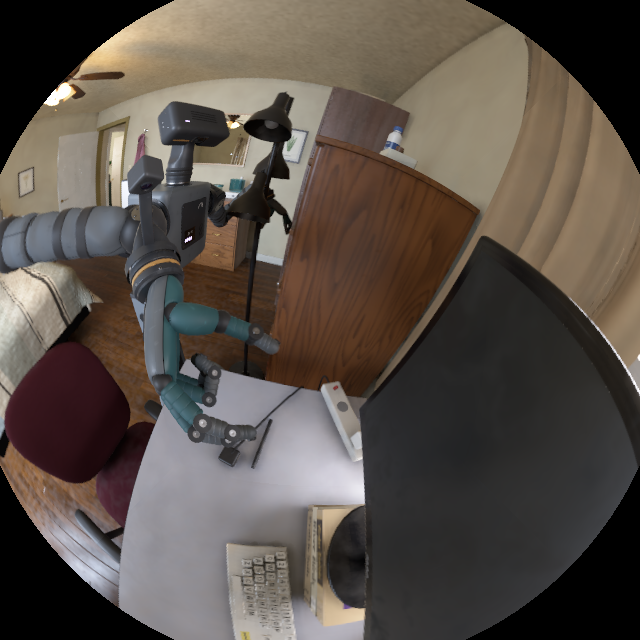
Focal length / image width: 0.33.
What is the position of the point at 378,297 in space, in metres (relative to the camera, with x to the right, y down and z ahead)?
(0.170, -0.065, 0.596)

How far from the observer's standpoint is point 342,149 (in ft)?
1.162

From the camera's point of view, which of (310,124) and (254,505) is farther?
(310,124)

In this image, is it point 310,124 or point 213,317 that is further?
point 310,124

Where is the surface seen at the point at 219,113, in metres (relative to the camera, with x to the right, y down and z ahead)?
(-0.249, -0.512, 0.302)

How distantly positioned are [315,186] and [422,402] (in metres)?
0.461

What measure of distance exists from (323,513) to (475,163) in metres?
0.968

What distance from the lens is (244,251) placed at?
8.439ft

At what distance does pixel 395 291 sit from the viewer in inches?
22.86

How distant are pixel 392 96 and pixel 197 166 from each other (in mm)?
2380

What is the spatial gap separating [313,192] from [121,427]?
3.159ft

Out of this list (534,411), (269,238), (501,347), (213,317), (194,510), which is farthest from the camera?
(269,238)

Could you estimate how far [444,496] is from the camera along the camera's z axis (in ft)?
0.381

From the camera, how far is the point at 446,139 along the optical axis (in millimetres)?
544

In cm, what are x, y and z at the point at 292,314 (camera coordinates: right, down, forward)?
(-8.4, -1.7, 64.5)

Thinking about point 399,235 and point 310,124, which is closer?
point 399,235

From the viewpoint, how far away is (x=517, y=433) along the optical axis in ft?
0.271

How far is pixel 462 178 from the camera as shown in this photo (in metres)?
0.479

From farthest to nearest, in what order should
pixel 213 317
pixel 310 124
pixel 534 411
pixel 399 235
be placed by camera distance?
pixel 310 124, pixel 399 235, pixel 213 317, pixel 534 411

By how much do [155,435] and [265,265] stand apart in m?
2.538

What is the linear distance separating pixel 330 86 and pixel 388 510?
9.765 ft

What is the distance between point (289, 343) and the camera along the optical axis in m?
0.725

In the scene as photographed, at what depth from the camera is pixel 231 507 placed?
29.6cm
